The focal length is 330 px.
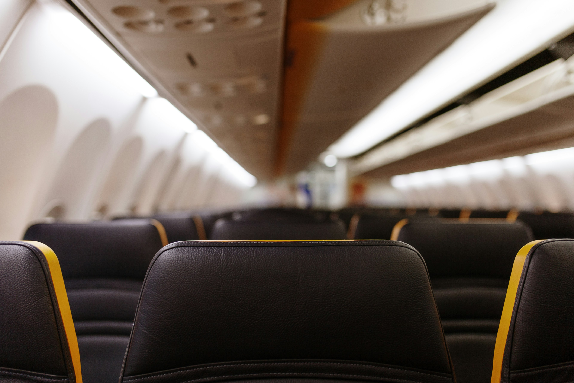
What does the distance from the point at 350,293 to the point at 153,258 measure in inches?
20.5

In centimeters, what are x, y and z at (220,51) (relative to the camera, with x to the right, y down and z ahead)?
(-70, -148, 351)

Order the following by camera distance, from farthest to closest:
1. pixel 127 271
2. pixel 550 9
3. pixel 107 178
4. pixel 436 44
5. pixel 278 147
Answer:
pixel 278 147 > pixel 107 178 > pixel 436 44 > pixel 550 9 > pixel 127 271

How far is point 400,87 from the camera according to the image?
6.73m

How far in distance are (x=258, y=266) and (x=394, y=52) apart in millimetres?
4175

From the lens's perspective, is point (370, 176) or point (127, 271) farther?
point (370, 176)

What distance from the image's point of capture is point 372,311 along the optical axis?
0.88 m

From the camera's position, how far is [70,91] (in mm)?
3545

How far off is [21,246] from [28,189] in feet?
11.0

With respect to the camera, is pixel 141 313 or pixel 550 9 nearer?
pixel 141 313

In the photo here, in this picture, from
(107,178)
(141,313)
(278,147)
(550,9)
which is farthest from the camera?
(278,147)

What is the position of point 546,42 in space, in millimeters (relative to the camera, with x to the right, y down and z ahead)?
(2969, -1710, 3812)

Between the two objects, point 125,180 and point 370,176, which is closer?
point 125,180

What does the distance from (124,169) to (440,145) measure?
7.35 meters

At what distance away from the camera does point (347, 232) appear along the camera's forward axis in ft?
17.5

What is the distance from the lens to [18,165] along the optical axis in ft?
11.3

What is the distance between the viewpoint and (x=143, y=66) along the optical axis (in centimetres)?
392

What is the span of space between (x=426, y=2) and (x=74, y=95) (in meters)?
3.94

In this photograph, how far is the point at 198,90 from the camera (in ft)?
15.9

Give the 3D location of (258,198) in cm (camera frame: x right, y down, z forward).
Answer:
(-229, 53, 2675)

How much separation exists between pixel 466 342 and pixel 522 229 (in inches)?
27.3

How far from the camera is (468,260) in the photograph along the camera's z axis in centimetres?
184

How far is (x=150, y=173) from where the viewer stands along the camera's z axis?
23.7 feet
